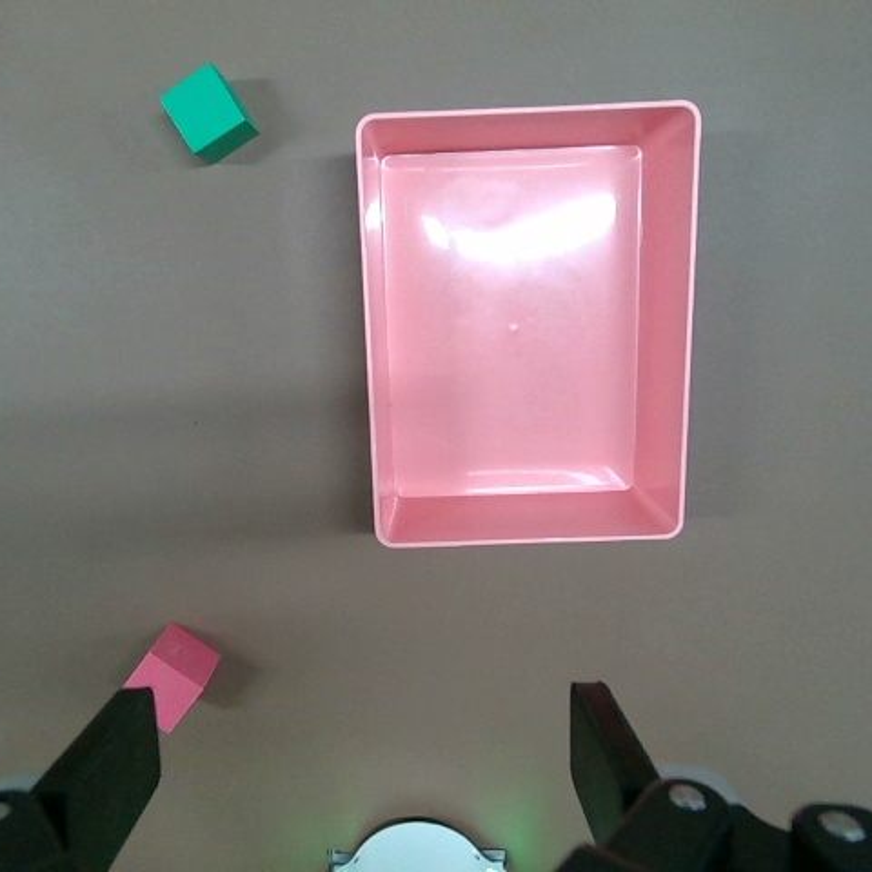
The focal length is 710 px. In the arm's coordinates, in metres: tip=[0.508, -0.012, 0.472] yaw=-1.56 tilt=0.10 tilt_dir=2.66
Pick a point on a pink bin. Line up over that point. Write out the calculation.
Pink bin: at (525, 531)
Where the gripper would land: (418, 397)
Offset right in the picture ≈ 0.089 m
Offset up in the picture ≈ -0.100 m
Picture right, in the arm's axes = (cos(yaw), sin(yaw)) = (cos(-1.56), sin(-1.56)) = (0.011, -1.000)
Picture up, in the arm's axes = (-sin(yaw), cos(yaw)) = (1.000, 0.011)
Move = offset right * picture right + offset up * picture up = 0.089 * (0.011, -1.000) + (-0.100) * (1.000, 0.011) = (-0.099, -0.090) m
New position = tip + move = (0.508, -0.012) + (-0.099, -0.090) = (0.409, -0.102) m
Length of the move = sqrt((-0.099)^2 + (-0.090)^2) = 0.134 m
Already lined up (within 0.02 m)? 0.134 >= 0.02, so no
